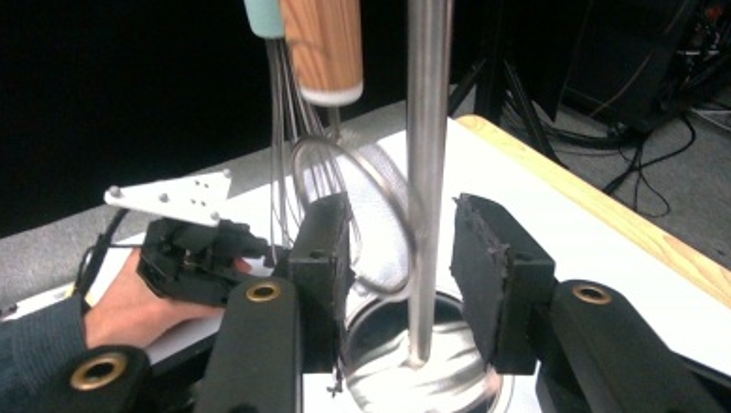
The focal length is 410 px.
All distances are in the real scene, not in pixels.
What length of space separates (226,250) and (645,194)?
4.697ft

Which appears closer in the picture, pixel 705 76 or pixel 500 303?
pixel 500 303

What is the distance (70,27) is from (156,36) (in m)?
0.177

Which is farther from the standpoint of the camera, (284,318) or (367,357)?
(367,357)

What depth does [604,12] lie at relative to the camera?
1.306 metres

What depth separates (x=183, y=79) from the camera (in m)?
1.107

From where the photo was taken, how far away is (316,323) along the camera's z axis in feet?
0.247

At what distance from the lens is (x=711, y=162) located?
142.0 centimetres

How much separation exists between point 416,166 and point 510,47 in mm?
1435

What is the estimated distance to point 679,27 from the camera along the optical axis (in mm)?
1180

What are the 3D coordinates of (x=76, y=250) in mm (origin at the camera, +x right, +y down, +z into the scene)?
(-914, 140, 1273)

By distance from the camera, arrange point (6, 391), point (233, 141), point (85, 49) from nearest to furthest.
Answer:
1. point (6, 391)
2. point (85, 49)
3. point (233, 141)

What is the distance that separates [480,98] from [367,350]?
1.391m

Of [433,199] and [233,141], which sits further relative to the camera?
[233,141]

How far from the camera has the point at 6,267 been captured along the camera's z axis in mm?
1238

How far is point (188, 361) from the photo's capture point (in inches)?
2.48

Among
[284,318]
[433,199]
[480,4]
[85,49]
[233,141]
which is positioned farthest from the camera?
[480,4]

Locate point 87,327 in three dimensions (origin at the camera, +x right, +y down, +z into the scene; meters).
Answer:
(-0.223, 0.097, 0.323)

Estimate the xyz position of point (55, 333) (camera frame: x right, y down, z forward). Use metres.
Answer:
(-0.242, 0.099, 0.314)

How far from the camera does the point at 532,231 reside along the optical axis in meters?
0.436

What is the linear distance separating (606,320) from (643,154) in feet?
5.668

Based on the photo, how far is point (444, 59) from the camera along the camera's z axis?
0.154 metres

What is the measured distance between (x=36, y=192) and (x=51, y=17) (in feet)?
1.592
